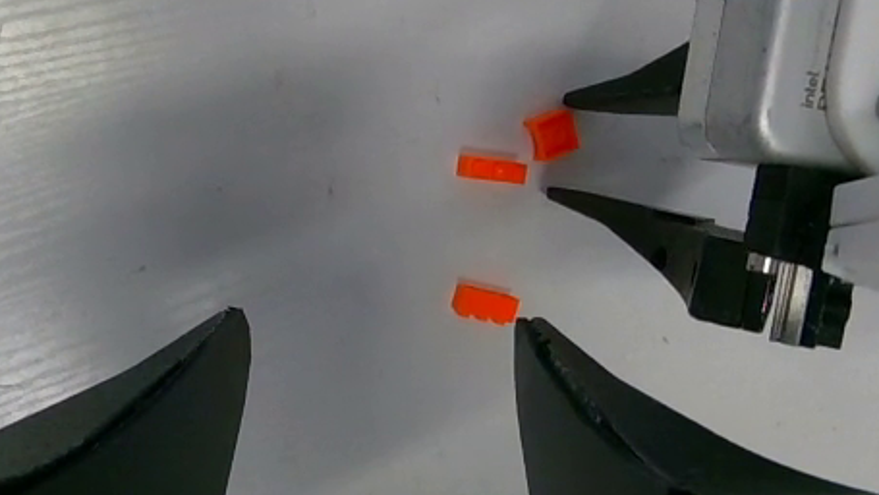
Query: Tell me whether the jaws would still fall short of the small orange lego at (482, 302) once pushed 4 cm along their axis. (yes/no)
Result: yes
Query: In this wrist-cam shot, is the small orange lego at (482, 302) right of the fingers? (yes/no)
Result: yes
